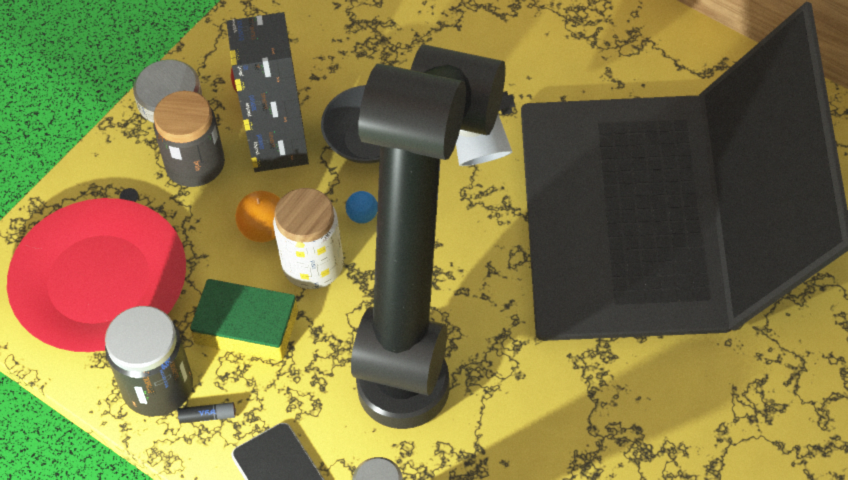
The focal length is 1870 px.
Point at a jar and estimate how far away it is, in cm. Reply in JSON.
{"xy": [308, 238], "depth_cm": 216.3}
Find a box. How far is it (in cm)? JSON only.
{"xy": [267, 91], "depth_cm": 221.9}
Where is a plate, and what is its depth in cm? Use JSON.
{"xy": [93, 271], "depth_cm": 228.2}
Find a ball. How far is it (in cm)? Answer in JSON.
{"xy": [361, 207], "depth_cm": 227.6}
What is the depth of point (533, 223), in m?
2.28
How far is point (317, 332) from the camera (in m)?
2.23
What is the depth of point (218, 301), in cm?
221.3
